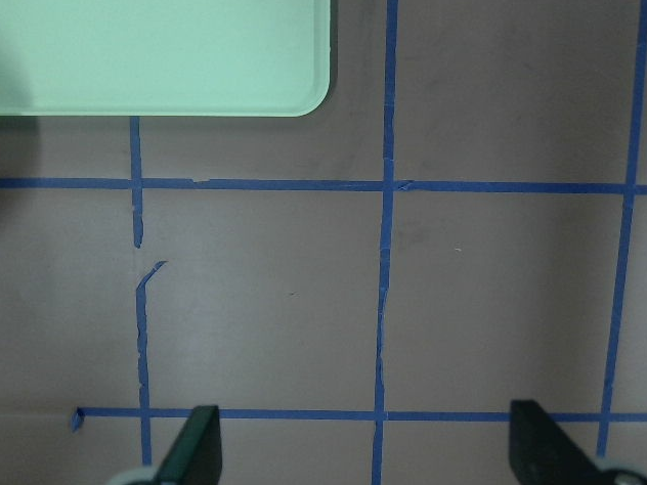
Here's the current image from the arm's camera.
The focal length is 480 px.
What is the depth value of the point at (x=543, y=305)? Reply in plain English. It's 48.0 centimetres away.
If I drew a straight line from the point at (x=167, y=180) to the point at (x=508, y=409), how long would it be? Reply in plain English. 42.1 centimetres or so.
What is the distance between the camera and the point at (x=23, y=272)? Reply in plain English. The point at (x=23, y=272) sits about 47.7 centimetres away.
